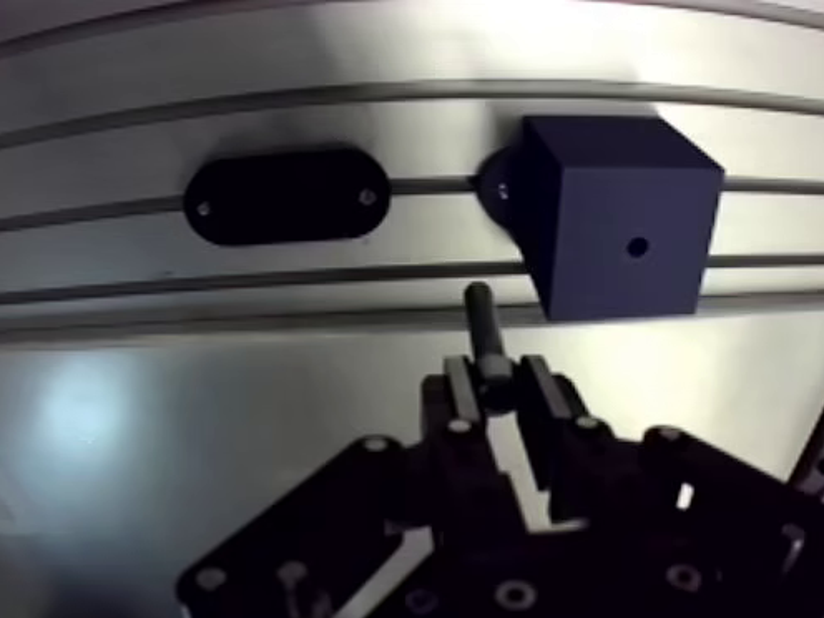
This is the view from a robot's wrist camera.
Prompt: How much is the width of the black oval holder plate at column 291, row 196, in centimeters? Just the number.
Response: 4.3

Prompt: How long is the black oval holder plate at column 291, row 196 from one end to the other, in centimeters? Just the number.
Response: 10.4

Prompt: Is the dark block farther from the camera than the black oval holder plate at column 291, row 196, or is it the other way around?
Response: black oval holder plate

